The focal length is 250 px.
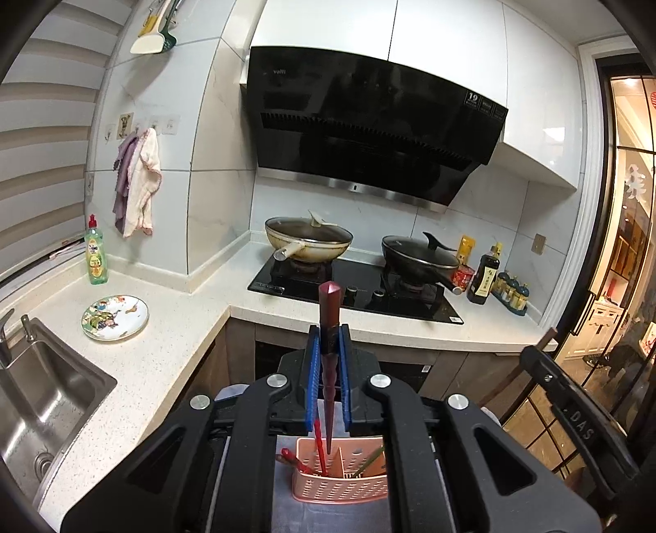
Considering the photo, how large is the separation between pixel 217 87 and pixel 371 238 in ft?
3.031

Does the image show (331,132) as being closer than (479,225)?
Yes

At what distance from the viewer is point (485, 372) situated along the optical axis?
0.768 metres

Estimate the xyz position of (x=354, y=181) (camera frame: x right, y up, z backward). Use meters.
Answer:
(0.112, 0.363, -1.035)

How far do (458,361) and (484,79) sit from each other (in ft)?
3.283

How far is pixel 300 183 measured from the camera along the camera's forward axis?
1.117 m

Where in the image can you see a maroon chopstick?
(329,312)

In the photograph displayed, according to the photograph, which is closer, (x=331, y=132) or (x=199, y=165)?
(x=199, y=165)

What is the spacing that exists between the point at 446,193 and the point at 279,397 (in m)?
1.132

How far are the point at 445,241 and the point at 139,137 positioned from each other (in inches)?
53.22

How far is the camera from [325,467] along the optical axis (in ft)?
0.901

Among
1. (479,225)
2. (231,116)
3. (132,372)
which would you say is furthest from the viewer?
(479,225)

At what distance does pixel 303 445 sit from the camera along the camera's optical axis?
0.905 ft

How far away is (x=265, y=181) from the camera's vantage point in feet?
3.669

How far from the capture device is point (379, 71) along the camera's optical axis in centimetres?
59.2

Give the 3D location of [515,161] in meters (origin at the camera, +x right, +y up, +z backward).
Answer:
(0.815, 0.456, -0.805)

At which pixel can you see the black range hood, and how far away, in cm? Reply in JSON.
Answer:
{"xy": [369, 123], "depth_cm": 73.2}

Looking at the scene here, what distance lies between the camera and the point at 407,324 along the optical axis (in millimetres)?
751

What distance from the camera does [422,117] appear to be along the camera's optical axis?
68.2cm
